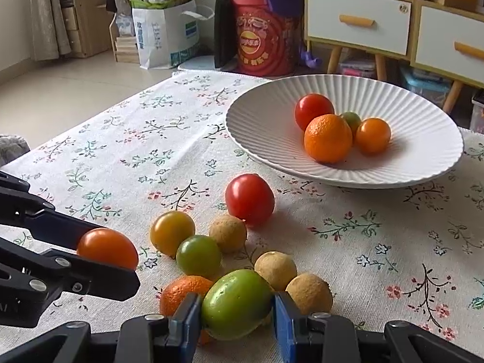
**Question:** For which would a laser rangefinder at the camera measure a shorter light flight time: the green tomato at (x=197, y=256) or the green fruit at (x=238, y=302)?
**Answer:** the green fruit

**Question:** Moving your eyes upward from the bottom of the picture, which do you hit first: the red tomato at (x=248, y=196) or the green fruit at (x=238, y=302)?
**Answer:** the green fruit

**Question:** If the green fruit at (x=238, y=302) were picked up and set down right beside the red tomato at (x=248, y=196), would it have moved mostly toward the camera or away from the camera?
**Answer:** away from the camera

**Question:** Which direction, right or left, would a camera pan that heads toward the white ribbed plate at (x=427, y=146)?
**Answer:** right

